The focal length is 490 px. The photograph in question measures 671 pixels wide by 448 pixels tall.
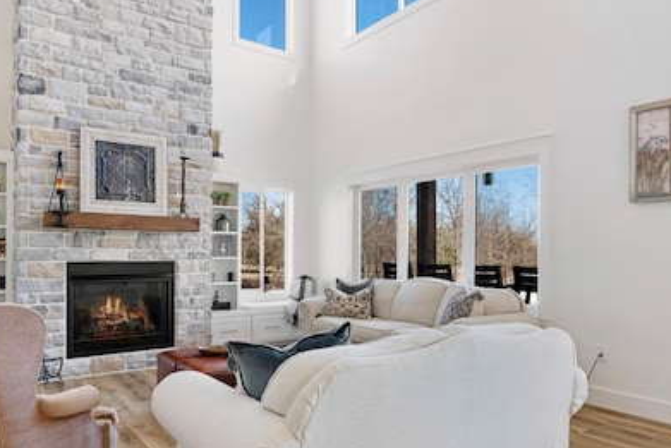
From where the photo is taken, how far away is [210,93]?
5789 mm

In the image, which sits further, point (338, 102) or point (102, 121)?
point (338, 102)

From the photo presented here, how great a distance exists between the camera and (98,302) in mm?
4923

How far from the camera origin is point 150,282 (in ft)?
17.2

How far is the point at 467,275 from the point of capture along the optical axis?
5.33 metres

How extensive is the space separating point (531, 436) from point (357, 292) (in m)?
3.38

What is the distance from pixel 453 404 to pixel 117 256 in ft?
13.8

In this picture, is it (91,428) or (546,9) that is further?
(546,9)

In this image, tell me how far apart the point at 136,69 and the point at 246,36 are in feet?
6.84

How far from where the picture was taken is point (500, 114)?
195 inches

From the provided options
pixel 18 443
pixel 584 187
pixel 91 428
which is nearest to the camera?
pixel 18 443

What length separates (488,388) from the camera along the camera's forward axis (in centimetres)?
190

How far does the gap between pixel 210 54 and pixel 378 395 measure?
17.2 ft

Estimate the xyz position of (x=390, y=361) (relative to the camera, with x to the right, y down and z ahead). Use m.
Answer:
(0.18, 0.45, 1.59)

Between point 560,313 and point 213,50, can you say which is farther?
point 213,50

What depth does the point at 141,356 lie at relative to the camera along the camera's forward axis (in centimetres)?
508

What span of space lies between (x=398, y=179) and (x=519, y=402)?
429cm

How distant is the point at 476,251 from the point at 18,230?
456 centimetres

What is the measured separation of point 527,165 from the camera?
15.8 feet

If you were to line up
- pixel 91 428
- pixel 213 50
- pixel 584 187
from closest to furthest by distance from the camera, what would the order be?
pixel 91 428 → pixel 584 187 → pixel 213 50

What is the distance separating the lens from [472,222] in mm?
5277

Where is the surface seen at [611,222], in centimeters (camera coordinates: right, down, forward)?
(218, 0, 406)

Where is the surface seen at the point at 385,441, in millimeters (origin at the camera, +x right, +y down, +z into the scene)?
(159, 713, 1575)
